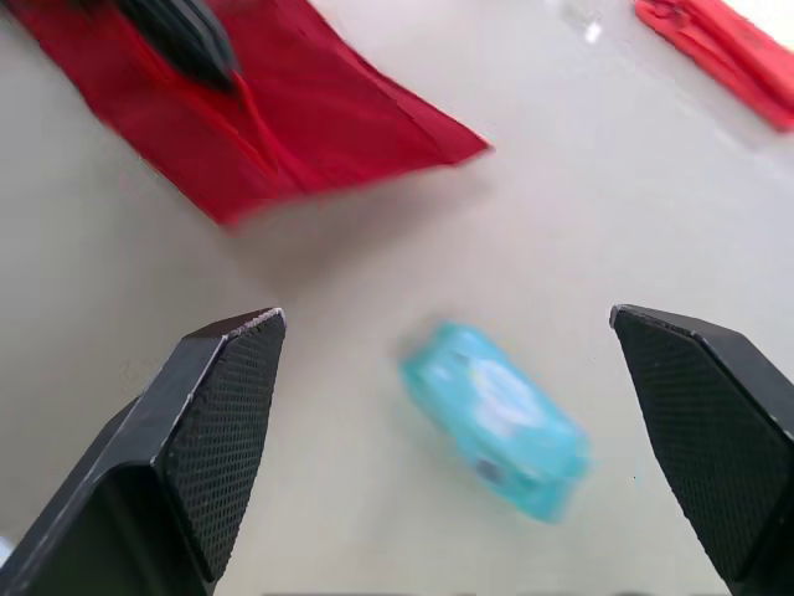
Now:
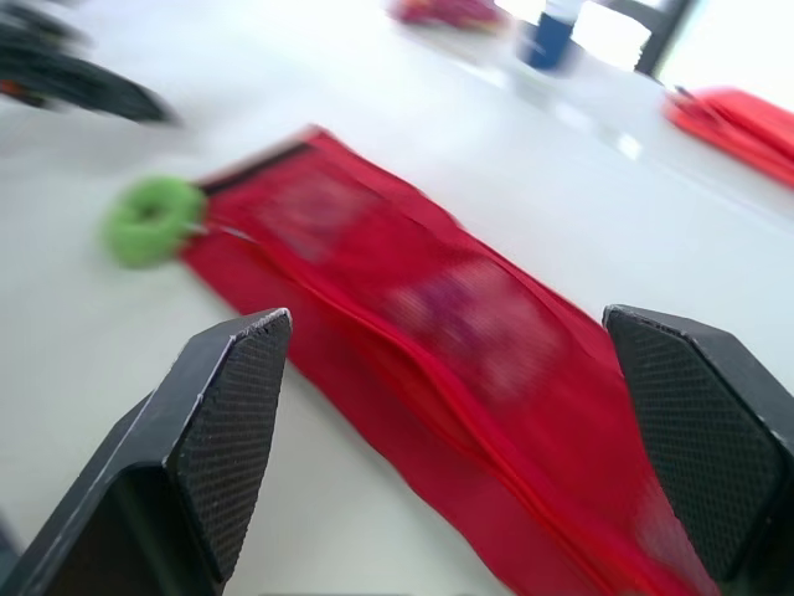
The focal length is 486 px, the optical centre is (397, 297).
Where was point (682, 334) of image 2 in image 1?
on the gripper
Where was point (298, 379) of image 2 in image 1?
[217, 230]
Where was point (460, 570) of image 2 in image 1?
[395, 428]
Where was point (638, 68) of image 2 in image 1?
out of view
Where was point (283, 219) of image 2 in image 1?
hidden
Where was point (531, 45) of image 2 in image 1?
out of view
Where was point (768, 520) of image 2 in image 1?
on the gripper
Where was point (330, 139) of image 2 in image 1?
out of view
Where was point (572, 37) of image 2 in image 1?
out of view
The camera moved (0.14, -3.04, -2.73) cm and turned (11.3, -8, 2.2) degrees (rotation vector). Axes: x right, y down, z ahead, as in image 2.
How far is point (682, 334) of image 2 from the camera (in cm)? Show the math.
Match in image 1: it moves with the camera, so can't triangulate
Depth by eye ≈ 7.5 cm
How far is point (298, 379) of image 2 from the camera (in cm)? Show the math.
Match in image 1: (217, 230)
Lens distortion: small
With the camera's turn undone = (217, 230) rotated by (-11.3, 8, -2.2) degrees = (291, 333)
Shift in y = 333 - 379 = -46 px
Pixels from centre = 333 - 297 = 36 px
Depth = (focal length * move down - pixels from centre * move ahead) / shift = (486 * (-3.04) - 36 * (-2.73)) / (-46) = (-1477.44 - (-98.28)) / (-46) = -1379.16 / (-46) = 30.0 cm
